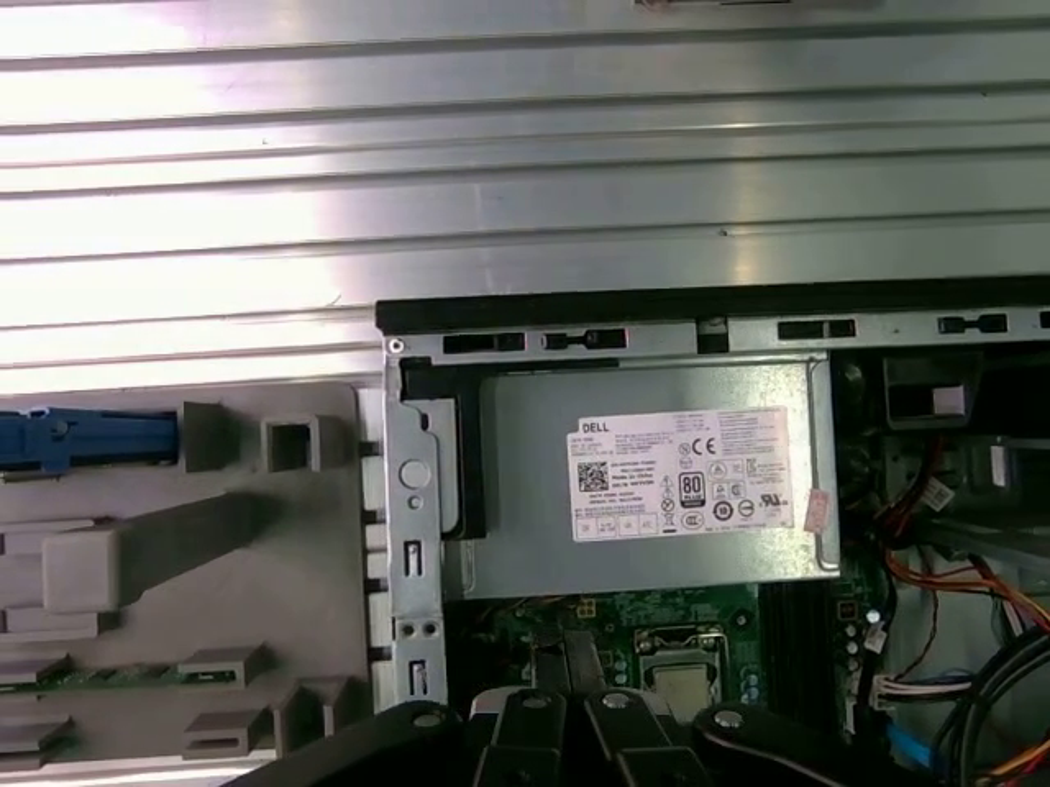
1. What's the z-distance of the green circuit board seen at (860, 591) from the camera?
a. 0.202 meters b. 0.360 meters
b
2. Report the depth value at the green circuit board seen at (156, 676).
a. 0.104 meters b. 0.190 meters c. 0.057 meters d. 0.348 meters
d
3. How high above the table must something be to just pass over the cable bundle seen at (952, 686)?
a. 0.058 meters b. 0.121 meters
a
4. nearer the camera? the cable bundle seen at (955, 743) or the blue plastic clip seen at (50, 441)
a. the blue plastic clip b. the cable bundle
a
